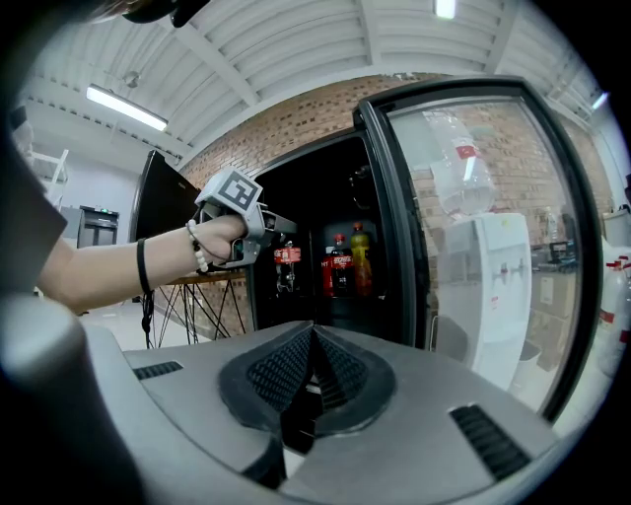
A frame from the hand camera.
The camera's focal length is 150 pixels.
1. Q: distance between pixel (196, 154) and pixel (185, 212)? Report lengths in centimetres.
approx. 219.6 cm
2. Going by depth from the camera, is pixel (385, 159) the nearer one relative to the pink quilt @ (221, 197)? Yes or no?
no pink quilt in this image
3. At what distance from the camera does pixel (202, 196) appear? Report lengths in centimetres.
approx. 20.3 cm
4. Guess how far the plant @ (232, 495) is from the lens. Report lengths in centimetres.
no plant in view
